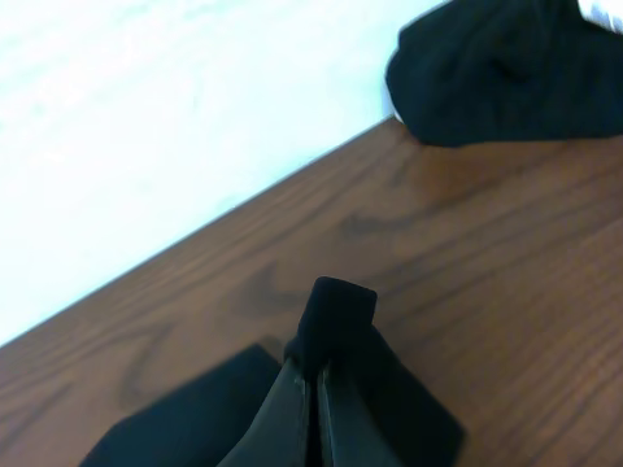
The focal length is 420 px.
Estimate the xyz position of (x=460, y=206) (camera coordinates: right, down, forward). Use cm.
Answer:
(9.1, -1.6, 25.6)

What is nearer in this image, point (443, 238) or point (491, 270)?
point (491, 270)

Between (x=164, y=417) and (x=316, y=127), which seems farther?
(x=316, y=127)

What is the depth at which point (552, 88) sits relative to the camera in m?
0.240

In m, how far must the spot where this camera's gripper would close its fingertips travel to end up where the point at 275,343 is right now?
0.150

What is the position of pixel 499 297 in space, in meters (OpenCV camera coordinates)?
(0.096, 0.033, 0.215)

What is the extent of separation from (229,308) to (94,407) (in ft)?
0.325

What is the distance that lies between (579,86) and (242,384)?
25.0cm

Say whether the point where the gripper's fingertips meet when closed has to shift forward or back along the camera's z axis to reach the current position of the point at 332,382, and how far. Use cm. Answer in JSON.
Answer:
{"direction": "back", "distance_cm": 1.8}

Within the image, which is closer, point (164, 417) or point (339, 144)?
point (164, 417)

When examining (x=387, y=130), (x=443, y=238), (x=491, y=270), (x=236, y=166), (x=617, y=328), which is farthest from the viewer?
(x=387, y=130)

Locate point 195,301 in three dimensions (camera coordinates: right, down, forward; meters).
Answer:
(-0.076, 0.045, 0.277)

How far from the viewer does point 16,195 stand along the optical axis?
23.9cm

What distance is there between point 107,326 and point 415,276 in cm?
20.9

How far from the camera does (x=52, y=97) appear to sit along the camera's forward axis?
21.5 centimetres

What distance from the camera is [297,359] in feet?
0.286

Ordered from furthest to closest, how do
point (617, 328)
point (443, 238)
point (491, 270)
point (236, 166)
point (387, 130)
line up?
point (387, 130)
point (236, 166)
point (443, 238)
point (491, 270)
point (617, 328)

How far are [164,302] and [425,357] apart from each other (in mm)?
174

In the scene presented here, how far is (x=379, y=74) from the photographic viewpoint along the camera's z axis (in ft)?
0.958

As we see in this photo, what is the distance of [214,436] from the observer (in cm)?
21.9

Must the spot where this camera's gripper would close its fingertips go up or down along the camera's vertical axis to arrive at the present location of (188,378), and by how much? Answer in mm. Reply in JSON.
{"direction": "down", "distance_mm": 50}

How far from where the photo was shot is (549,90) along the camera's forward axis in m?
0.241

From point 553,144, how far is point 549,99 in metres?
0.032

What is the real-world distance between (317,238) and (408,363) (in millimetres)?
101

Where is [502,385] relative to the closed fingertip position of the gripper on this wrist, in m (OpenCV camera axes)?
(0.087, 0.035, 0.095)

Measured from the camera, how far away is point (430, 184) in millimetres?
273

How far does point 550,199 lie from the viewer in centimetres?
23.8
